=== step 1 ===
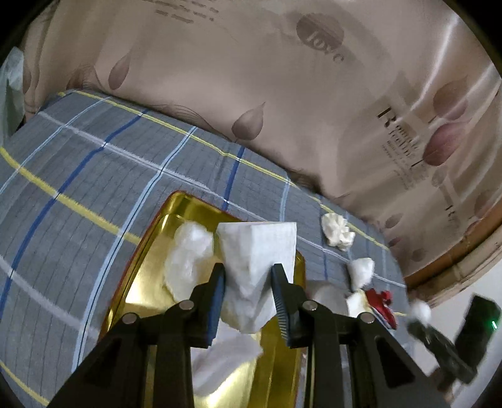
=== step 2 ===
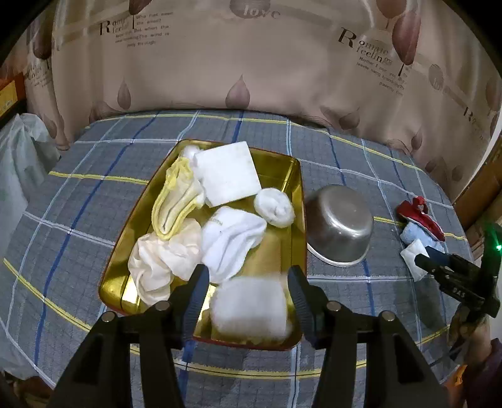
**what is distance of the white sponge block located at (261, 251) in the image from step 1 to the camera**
The depth is 12.2 centimeters.

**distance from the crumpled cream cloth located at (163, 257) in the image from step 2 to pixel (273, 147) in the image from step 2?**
Roughly 28.8 centimeters in a straight line.

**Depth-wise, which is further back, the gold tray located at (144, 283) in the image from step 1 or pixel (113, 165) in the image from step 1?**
Pixel (113, 165) in the image from step 1 is the more distant one.

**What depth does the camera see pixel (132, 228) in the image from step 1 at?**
Roughly 18.6 centimeters.

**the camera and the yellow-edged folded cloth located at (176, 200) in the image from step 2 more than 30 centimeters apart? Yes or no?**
No.

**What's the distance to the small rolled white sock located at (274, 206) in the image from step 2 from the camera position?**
22.7 centimeters.

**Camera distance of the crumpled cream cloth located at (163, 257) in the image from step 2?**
Depth: 14.5 centimeters.

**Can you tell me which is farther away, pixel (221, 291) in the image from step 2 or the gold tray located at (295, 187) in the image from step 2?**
It would be the gold tray located at (295, 187) in the image from step 2.

